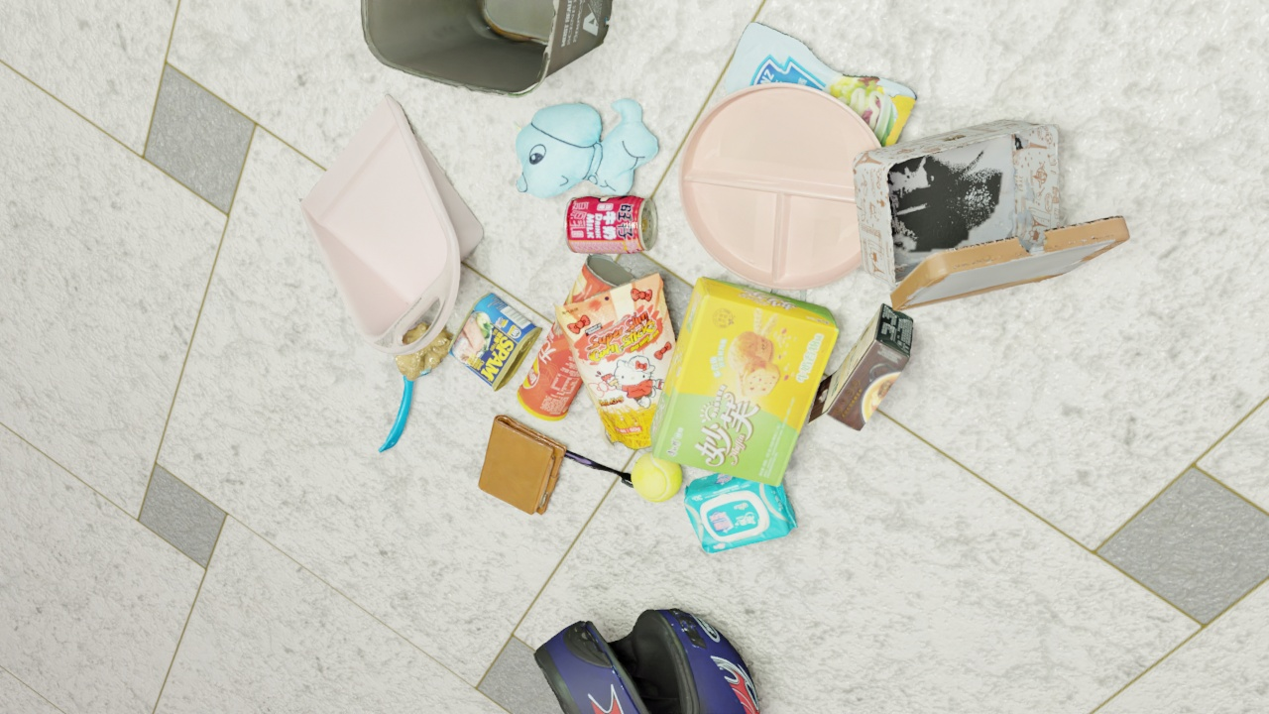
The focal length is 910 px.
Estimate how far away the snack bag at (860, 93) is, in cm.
94.1
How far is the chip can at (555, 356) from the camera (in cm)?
111.8
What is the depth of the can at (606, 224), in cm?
104.6
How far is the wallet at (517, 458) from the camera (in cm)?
124.0
